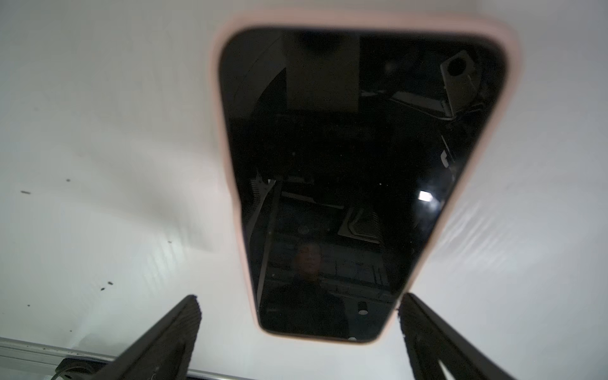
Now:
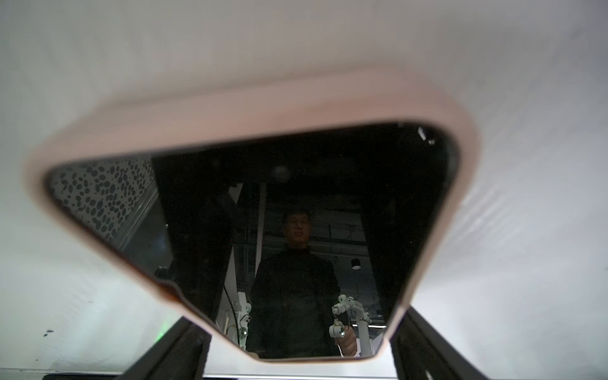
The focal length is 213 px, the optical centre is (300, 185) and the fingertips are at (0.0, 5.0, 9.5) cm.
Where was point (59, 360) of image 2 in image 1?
[90, 334]
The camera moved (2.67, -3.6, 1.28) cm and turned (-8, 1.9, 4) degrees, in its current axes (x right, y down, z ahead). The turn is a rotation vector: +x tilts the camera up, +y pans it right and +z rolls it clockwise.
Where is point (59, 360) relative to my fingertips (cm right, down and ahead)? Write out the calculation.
Match in image 1: (90, 334)
Lens distortion: small
Without the rotation = (90, 334) rotated by (8, -1.9, -4) degrees = (104, 310)
Parallax in y = 310 - 360 = -50 px
Pixels from centre = 310 - 185 = 125 px
Depth = (focal length × move down - pixels from centre × move ahead) / parallax = (213 × (-3.6) - 125 × 1.28) / (-50) = (-766.8 - 160) / (-50) = -926.8 / (-50) = 18.5 cm
Right of the camera ≈ -21.0 cm
Down from the camera ≈ 14.4 cm
Offset = (right, down, depth) - fingertips = (-21.0, 14.4, 18.5) - (0.0, 5.0, 9.5) = (-21.0, 9.4, 9.0) cm
If I closed now, would that point be between the fingertips? no
